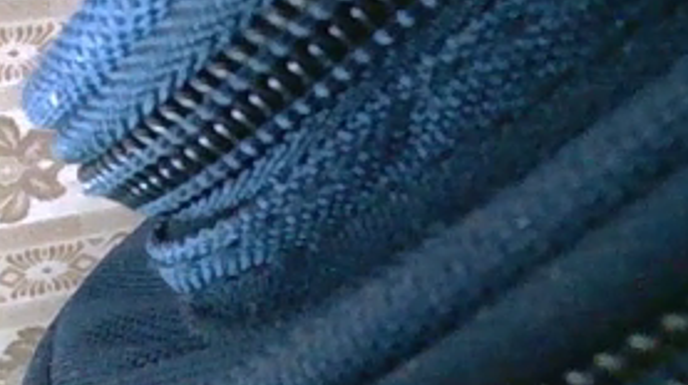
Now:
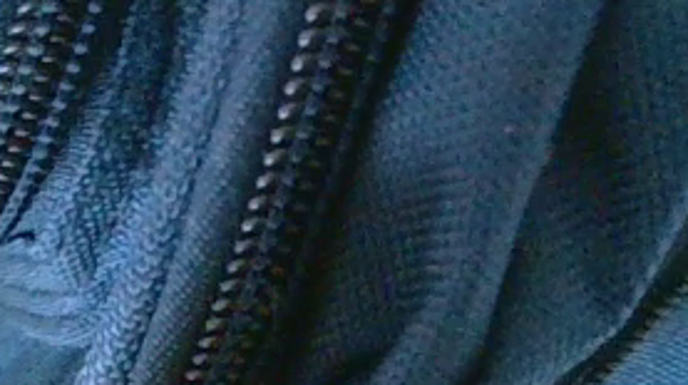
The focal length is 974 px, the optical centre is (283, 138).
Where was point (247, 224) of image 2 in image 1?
moved
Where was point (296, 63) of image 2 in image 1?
moved
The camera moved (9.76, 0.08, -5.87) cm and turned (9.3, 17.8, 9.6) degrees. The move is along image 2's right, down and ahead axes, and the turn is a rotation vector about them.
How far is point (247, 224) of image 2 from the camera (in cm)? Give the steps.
Match in image 1: it moved, so can't triangulate
Depth by eye ≈ 6.9 cm
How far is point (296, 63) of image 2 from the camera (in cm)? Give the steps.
Match in image 1: it moved, so can't triangulate
Depth by eye ≈ 6.5 cm
